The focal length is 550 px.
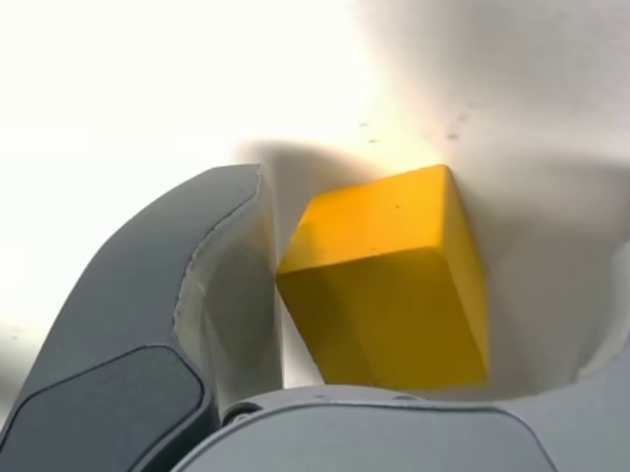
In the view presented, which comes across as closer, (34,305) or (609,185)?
(609,185)

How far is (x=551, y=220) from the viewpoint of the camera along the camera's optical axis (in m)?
0.15

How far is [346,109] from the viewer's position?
0.479 ft

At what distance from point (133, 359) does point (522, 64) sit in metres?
0.11

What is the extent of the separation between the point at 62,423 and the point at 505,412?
0.168 feet

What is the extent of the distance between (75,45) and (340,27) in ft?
0.26

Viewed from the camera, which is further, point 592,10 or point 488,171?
point 488,171

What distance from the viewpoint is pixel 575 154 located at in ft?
0.46

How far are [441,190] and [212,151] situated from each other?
6.8 cm

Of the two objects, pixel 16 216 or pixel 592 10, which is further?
pixel 16 216

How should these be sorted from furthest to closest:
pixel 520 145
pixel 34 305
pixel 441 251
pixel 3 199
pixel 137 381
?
pixel 34 305 → pixel 3 199 → pixel 520 145 → pixel 441 251 → pixel 137 381

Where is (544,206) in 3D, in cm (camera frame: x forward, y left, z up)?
(14.8, -5.9, 0.8)

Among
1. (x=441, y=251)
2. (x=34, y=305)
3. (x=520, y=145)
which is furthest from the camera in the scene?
(x=34, y=305)

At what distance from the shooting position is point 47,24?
0.15 metres

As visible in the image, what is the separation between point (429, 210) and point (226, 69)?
0.218 ft

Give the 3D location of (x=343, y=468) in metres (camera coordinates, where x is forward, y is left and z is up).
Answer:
(0.056, -0.003, -0.023)

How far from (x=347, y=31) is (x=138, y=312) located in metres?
0.09

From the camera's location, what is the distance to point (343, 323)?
12.8 centimetres

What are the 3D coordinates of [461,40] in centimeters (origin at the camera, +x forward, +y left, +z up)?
(13.1, -3.4, 4.6)

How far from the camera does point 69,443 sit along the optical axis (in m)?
0.06

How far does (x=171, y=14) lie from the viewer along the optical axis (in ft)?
0.47

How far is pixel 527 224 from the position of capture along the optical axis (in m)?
0.15

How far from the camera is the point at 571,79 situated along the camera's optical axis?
13.0 cm
